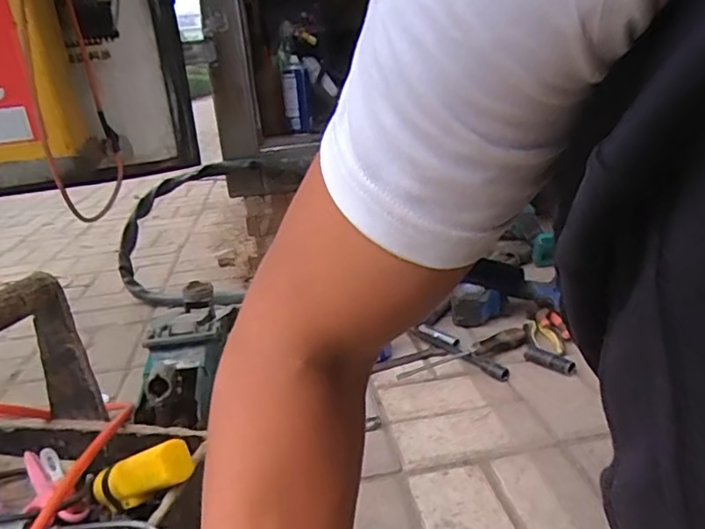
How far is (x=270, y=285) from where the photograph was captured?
0.293 metres

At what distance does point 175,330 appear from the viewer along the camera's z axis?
31.85 inches

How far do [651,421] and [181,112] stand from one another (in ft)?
3.445

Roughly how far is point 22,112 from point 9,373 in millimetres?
458

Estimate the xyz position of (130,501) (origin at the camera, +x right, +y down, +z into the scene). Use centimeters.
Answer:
(-21.5, 22.9, 55.7)

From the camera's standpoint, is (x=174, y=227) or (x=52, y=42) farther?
(x=174, y=227)

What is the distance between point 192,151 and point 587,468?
0.842m

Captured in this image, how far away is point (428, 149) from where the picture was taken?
0.701 feet

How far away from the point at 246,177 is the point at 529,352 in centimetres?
68.0

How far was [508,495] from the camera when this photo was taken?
0.628m

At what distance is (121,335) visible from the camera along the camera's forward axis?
1101 millimetres

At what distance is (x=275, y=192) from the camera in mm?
1270

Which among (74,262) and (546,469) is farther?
(74,262)

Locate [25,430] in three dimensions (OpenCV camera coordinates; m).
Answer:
(-0.369, 0.187, 0.651)

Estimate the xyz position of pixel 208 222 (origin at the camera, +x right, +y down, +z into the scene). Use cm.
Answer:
(-45.8, -13.3, 183.2)

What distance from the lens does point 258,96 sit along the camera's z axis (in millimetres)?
1300

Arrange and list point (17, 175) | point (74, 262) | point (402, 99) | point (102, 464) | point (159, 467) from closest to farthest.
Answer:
point (402, 99), point (159, 467), point (102, 464), point (17, 175), point (74, 262)

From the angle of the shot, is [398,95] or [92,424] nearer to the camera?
[398,95]

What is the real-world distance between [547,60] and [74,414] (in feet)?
2.116

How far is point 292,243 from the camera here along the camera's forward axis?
28.9 cm

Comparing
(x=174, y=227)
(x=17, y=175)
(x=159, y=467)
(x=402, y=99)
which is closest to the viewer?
(x=402, y=99)

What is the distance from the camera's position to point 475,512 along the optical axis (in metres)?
0.607

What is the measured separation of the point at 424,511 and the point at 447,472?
6.7 cm
